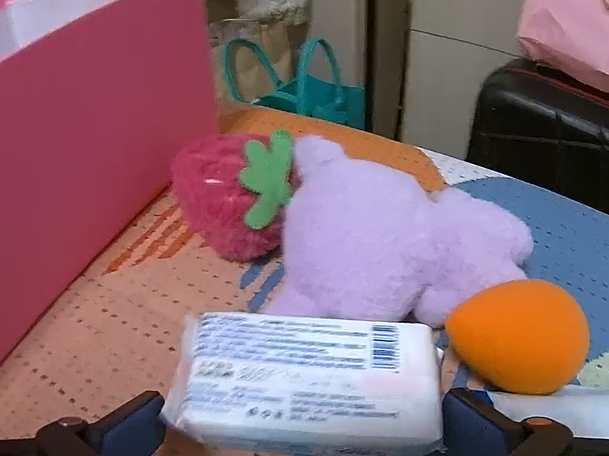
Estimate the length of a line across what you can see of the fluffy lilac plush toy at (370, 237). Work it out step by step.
Real span ≈ 9.4 cm
Edge pixels: (284, 223), (521, 263)
Apparent span = √((521 − 284)² + (263 − 223)²) = 240 px
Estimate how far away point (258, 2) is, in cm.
95.1
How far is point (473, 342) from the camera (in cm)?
14.2
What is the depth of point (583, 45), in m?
0.533
